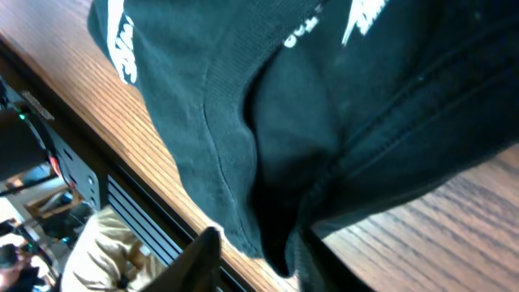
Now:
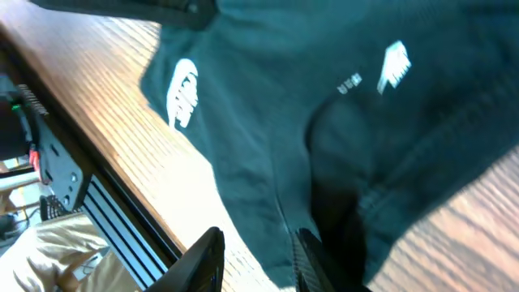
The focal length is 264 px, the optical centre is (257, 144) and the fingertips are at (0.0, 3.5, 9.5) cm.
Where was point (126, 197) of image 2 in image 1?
[144, 193]
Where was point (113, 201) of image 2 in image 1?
[131, 199]
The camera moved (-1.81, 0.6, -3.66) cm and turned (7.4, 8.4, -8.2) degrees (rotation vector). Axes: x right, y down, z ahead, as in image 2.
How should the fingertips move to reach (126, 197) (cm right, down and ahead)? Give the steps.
In image 1: (144, 193)
Lens distortion: small
Without the rotation = (144, 193) rotated by (-7.4, -8.4, 8.2) degrees = (81, 213)
Shift in x = 81 - 126 = -45 px
Pixels from centre = 81 - 257 = -176 px
Depth = (focal length * move right - pixels from centre * move ahead) / shift = (264 * (-1.81) - (-176) * (-3.66)) / (-45) = (-477.84 - 644.16) / (-45) = -1122 / (-45) = 24.9 cm
Right of the camera = (x - centre x) * depth / focal length = (126 - 257) * 24.9 / 264 = -12.4 cm
Down from the camera = (y - centre y) * depth / focal length = (197 - 144) * 24.9 / 264 = 5.0 cm
From the fingertips = (right, down, depth) - fingertips = (-12.4, 5.0, 24.9) - (0.0, 3.5, 9.5) = (-12.4, 1.5, 15.4) cm
Between the fingers? no
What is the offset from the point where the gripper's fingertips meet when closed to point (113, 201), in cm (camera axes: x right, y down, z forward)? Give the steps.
In image 1: (131, 199)
Lens distortion: small
Without the rotation = (131, 199) rotated by (-7.4, -8.4, 8.2) degrees = (64, 218)
Shift in x = 64 - 113 = -49 px
Pixels from centre = 64 - 257 = -193 px
Depth = (focal length * move right - pixels from centre * move ahead) / shift = (264 * (-1.81) - (-193) * (-3.66)) / (-49) = (-477.84 - 706.38) / (-49) = -1184.22 / (-49) = 24.2 cm
Right of the camera: about -13.4 cm
Down from the camera: about 5.2 cm
From the fingertips = (right, down, depth) - fingertips = (-13.4, 5.2, 24.2) - (0.0, 3.5, 9.5) = (-13.4, 1.7, 14.7) cm
Between the fingers? no
